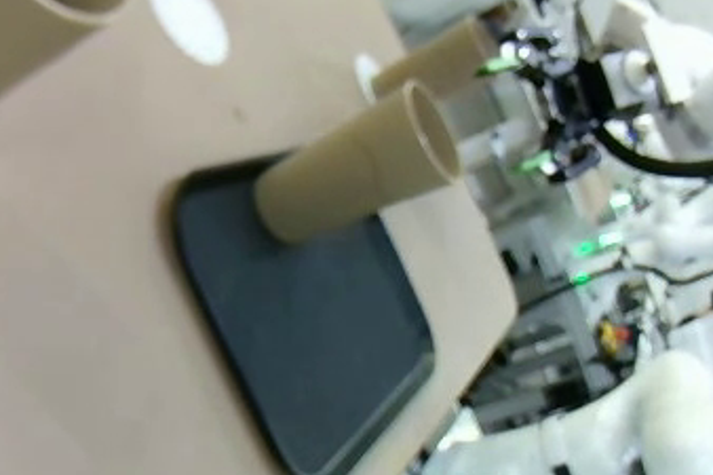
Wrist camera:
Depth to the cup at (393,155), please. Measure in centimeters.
55.2
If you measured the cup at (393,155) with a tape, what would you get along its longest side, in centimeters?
17.0
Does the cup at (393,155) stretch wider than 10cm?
No
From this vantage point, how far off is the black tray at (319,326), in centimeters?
65.8
